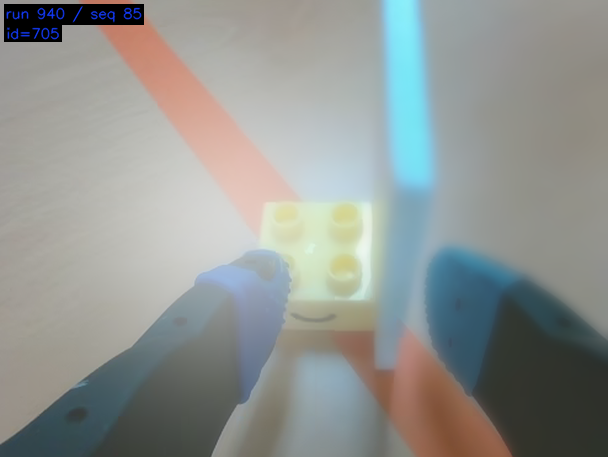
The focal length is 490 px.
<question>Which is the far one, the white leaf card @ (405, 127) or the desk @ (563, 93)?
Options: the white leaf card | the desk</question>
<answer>the desk</answer>
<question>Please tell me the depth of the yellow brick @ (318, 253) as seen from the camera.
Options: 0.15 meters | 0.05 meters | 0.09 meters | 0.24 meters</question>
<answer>0.15 meters</answer>
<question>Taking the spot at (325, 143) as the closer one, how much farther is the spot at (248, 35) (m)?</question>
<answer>0.04 meters</answer>
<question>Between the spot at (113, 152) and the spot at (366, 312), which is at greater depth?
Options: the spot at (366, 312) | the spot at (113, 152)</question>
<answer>the spot at (113, 152)</answer>
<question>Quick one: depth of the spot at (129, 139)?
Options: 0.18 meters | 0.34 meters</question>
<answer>0.18 meters</answer>
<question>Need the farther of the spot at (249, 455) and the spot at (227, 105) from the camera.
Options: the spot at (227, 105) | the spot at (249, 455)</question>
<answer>the spot at (227, 105)</answer>
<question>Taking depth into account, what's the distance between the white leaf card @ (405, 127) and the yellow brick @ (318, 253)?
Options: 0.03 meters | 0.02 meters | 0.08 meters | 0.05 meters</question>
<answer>0.08 meters</answer>
